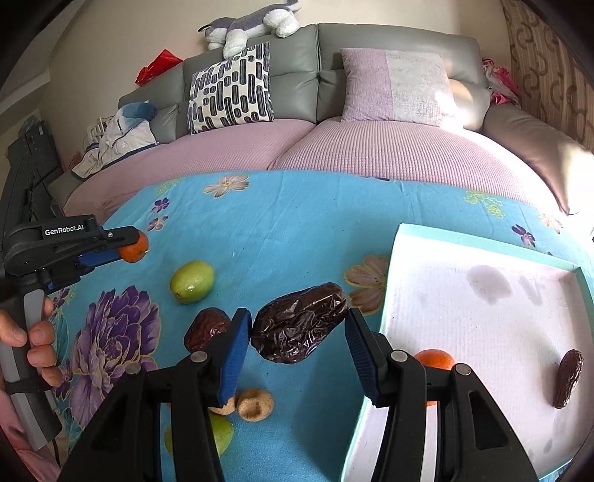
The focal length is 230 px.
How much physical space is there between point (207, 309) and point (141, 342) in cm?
9.4

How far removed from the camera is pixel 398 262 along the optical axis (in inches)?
8.24

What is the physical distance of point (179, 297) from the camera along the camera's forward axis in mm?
202

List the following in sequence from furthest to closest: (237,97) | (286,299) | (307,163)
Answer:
(237,97), (307,163), (286,299)

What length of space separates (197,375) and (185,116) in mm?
1331

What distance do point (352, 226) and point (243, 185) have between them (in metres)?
0.213

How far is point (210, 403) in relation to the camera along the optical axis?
63 millimetres

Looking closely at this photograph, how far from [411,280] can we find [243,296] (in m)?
0.161

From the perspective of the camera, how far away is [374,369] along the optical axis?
0.073 m

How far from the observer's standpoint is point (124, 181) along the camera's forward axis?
2.140 feet

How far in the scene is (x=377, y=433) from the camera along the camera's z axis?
0.110 metres

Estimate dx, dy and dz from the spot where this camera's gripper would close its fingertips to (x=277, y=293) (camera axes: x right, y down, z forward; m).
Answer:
(-0.018, -0.001, 0.081)

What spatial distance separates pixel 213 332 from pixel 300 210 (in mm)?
194

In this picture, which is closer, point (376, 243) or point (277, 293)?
point (277, 293)

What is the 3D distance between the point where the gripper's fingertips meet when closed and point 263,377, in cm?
6.6

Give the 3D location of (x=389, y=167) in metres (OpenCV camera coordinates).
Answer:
(0.172, -0.162, 0.372)

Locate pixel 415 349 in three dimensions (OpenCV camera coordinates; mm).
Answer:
(93, 73, 148)

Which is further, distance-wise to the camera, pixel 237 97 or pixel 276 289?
pixel 237 97

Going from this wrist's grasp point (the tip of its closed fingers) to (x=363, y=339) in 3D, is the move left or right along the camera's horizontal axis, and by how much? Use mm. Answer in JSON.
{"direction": "right", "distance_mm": 28}

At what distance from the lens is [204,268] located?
0.717 ft

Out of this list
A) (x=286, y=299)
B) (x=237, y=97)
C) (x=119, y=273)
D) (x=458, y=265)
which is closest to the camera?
(x=286, y=299)

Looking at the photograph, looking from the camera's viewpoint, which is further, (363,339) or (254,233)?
(254,233)

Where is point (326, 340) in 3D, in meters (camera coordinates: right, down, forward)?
(0.024, 0.068, 0.170)

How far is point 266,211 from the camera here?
1.000ft

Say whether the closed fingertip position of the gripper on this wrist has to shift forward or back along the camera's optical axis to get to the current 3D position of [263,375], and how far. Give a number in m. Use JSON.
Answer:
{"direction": "forward", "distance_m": 0.026}

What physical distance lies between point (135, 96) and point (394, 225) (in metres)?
1.767

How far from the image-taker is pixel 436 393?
2.40 inches
